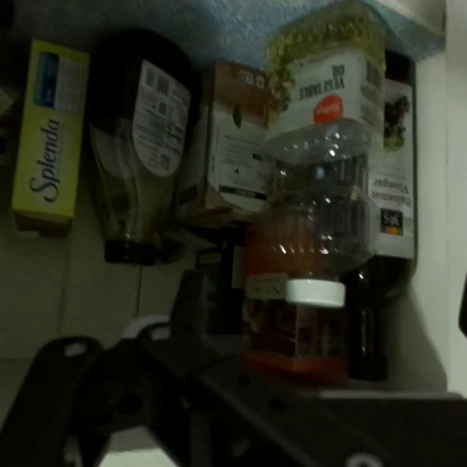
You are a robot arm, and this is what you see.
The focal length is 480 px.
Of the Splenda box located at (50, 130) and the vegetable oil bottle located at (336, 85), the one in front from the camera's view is the vegetable oil bottle.
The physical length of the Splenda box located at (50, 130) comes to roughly 163 mm.
